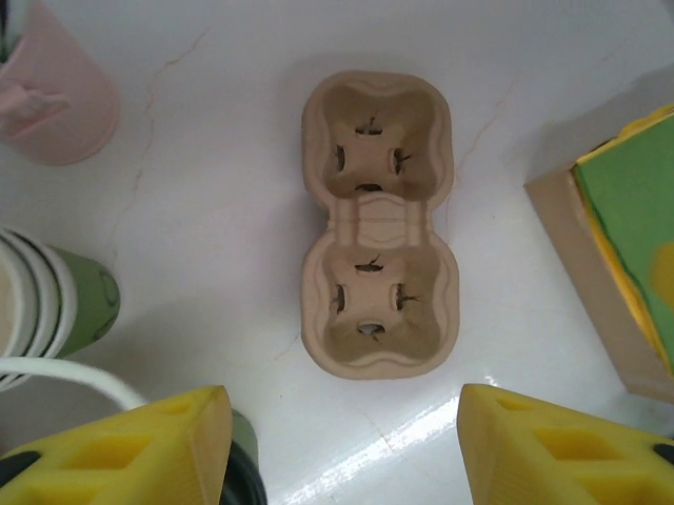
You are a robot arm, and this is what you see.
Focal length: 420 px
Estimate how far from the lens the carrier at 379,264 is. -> 0.317 m, roughly.
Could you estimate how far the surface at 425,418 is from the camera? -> Estimated at 0.336 m.
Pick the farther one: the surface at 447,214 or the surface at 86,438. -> The surface at 447,214, I'd say.
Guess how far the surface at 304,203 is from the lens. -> Depth: 0.340 m.
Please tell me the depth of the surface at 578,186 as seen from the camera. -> About 0.309 m.
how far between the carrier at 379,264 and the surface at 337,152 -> Close to 0.092 m.
